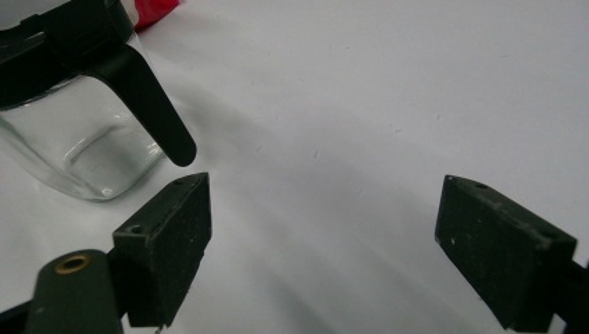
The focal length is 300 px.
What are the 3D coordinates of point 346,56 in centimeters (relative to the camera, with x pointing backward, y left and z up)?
(-23.4, -4.1, 8.6)

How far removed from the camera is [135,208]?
16.0 centimetres

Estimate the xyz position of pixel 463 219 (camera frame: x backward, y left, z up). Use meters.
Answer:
(-0.083, -0.046, -0.014)

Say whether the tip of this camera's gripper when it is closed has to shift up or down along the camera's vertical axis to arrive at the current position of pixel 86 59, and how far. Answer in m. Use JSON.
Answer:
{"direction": "up", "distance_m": 0.048}

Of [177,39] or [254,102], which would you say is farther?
[177,39]

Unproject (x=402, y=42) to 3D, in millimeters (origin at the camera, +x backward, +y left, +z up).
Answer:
(-238, -85, 98)

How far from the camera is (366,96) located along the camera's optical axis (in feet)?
0.647

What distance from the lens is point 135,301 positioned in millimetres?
63

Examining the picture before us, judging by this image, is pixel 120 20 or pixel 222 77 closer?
pixel 120 20

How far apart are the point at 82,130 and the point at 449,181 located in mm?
231

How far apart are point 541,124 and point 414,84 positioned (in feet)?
0.239

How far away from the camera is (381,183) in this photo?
0.490ft

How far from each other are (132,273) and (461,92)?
0.651ft

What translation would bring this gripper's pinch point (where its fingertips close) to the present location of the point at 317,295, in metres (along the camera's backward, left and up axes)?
(-0.005, 0.000, -0.044)

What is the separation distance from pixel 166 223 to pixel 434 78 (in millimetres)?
194

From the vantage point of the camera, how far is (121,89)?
11.8cm

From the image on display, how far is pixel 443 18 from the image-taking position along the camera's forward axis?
0.254 metres

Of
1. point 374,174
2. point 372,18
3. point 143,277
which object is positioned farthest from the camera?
point 372,18

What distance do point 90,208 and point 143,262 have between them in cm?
13.1

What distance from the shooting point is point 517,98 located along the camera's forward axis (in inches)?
6.98

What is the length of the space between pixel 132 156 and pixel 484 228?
18.7 cm

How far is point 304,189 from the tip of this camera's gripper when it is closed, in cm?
4.1

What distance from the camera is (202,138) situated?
0.192 metres

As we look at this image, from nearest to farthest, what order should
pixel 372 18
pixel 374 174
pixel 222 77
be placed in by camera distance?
pixel 374 174 → pixel 222 77 → pixel 372 18

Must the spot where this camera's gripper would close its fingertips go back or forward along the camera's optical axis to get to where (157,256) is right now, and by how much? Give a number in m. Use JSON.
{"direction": "back", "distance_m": 0.050}

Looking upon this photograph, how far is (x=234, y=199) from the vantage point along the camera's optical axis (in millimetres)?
156
